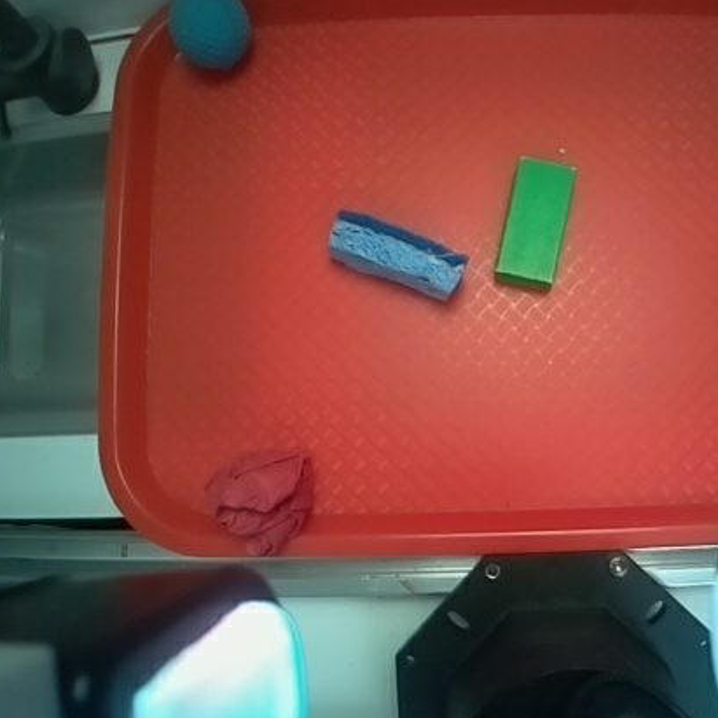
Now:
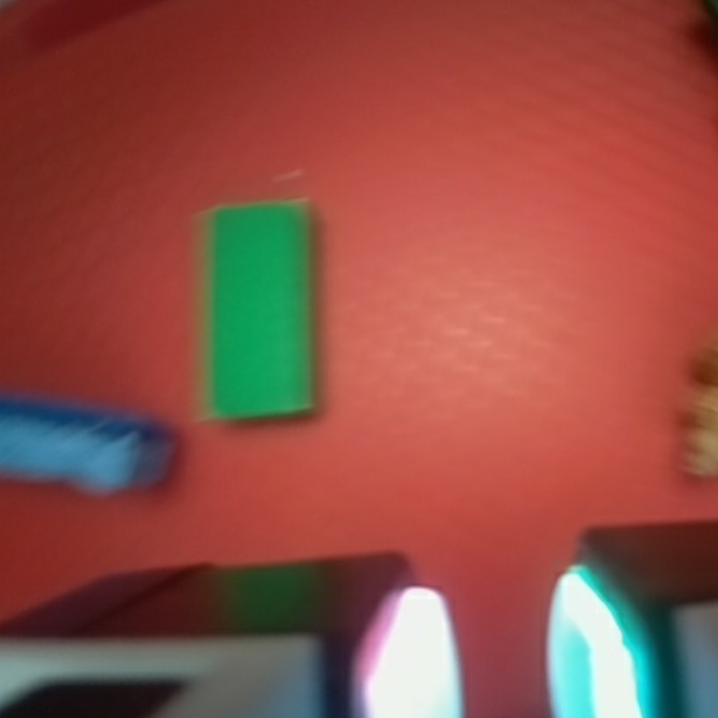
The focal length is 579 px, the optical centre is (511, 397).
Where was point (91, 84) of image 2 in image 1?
[457, 57]
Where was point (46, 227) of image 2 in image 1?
[411, 135]
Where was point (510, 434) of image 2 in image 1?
[650, 334]
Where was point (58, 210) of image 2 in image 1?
[422, 127]
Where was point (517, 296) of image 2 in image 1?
[675, 260]
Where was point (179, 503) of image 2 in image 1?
[454, 316]
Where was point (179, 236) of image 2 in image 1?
[493, 167]
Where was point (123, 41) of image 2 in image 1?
[482, 36]
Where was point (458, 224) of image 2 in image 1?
[653, 210]
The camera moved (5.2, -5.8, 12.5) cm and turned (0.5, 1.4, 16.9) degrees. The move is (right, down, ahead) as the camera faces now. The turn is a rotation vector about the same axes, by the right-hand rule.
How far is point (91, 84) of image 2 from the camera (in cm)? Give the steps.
In image 1: (457, 57)
Lens distortion: too large to triangulate
Estimated depth ≈ 17.6 cm
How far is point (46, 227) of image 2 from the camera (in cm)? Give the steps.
In image 1: (411, 135)
Lens distortion: too large to triangulate
Estimated depth ≈ 17.2 cm
